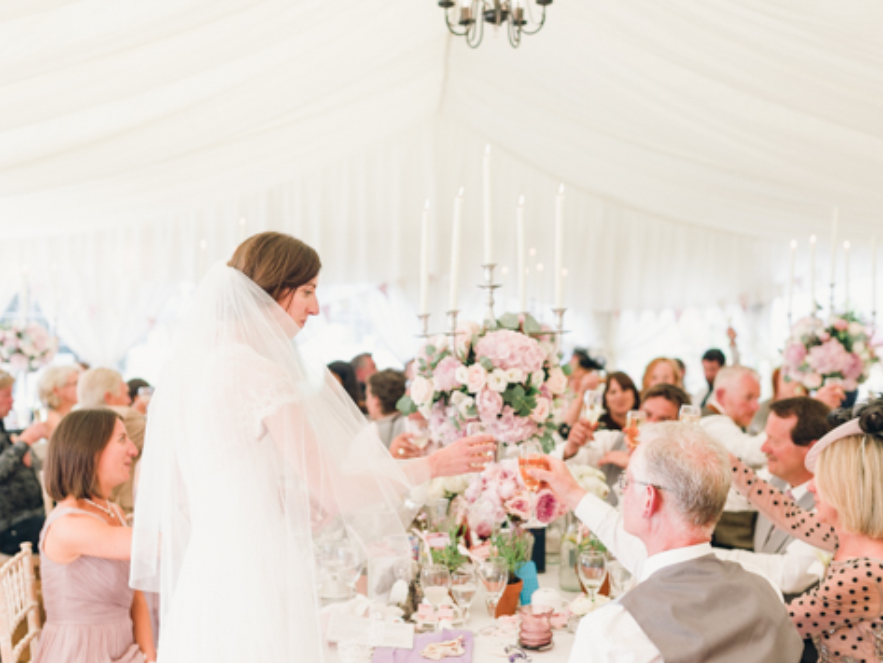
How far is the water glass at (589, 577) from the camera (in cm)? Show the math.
Opposite edges: (591, 549), (591, 600)
True size ~ 14.7 cm
Size in the image = 600 - 549 = 51 px
Focal length ~ 860 px
Depth = focal length * true size / size in the image = 860 * 14.7 / 51 = 247.9 cm
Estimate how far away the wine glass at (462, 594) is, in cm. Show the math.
Opposite edges: (469, 564), (464, 625)
True size ~ 17.2 cm
Size in the image = sqrt((469 - 464)**2 + (625 - 564)**2) = 61 px
Depth = focal length * true size / size in the image = 860 * 17.2 / 61 = 242.5 cm
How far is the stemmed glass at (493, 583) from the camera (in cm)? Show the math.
Opposite edges: (482, 560), (494, 616)
True size ~ 15.8 cm
Size in the image = sqrt((494 - 482)**2 + (616 - 560)**2) = 57 px
Depth = focal length * true size / size in the image = 860 * 15.8 / 57 = 238.4 cm
